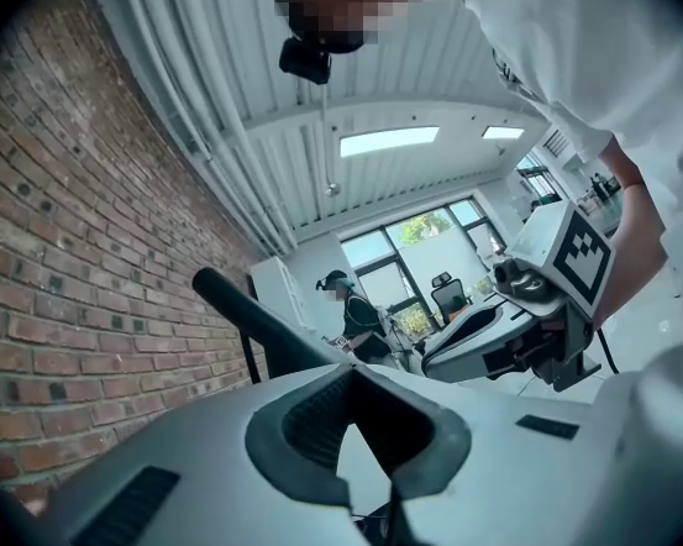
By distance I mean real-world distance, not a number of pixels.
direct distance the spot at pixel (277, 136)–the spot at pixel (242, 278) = 1.402 m
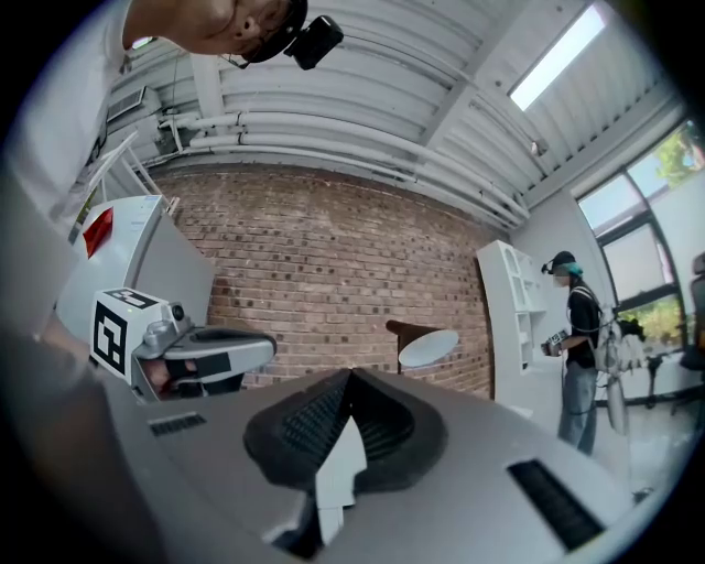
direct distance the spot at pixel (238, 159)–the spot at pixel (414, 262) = 1.823 m
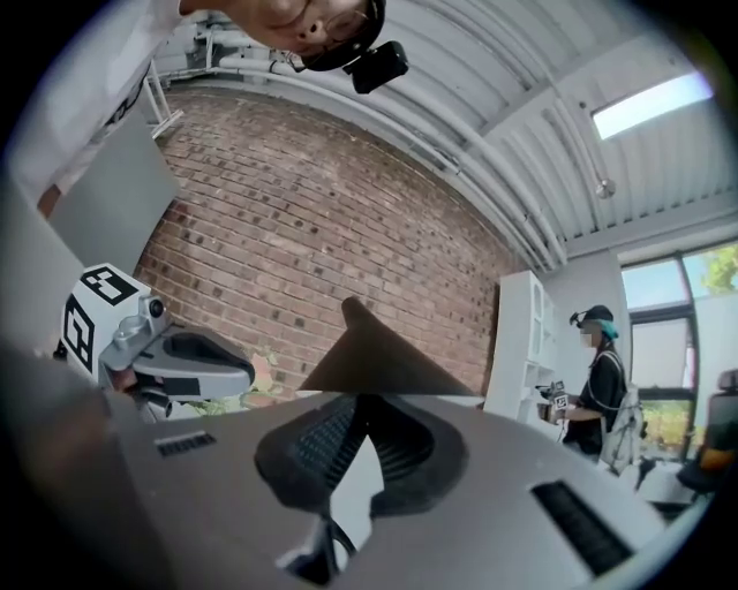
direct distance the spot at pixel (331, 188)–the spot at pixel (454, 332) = 1.129 m
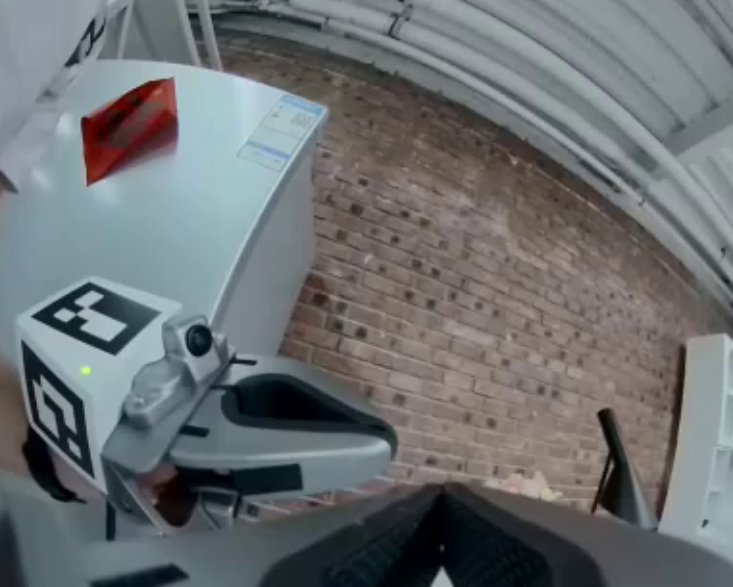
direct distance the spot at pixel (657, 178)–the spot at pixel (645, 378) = 1.204 m
